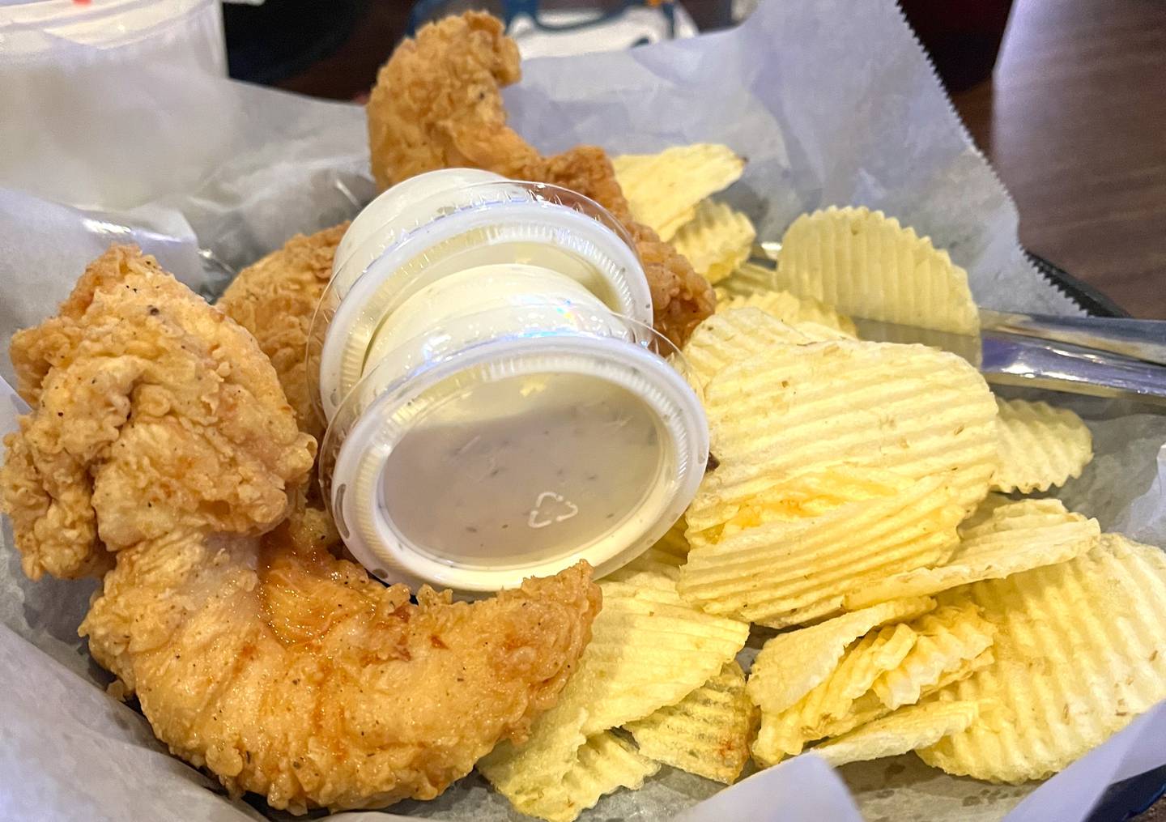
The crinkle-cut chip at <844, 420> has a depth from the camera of 25 centimeters.
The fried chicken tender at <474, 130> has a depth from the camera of 29 centimeters.
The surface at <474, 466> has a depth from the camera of 23 centimeters.
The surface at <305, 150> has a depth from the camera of 34 centimeters.
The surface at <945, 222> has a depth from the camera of 31 centimeters.
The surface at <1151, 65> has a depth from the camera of 39 centimeters.
